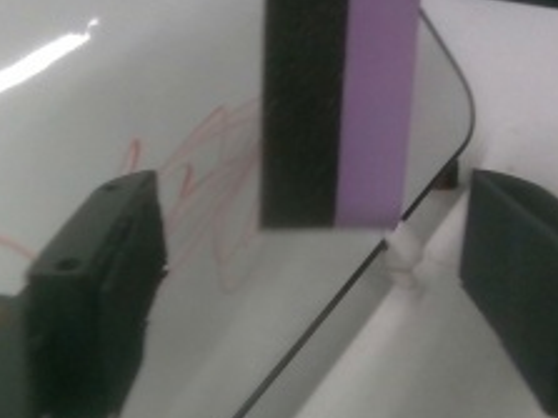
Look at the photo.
So how much further back is the spot at pixel (359, 304) than the spot at pixel (58, 366), then, in inches? Roughly is fine.
Answer:
7 in
